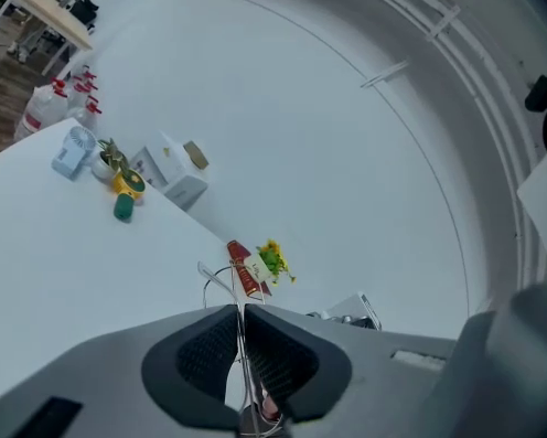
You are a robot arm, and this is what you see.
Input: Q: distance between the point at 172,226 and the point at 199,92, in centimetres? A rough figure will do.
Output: 105
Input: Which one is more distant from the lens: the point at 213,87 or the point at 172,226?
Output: point at 213,87
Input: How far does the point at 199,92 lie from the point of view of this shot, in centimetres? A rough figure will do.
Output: 91
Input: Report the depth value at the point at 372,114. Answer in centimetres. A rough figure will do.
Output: 96
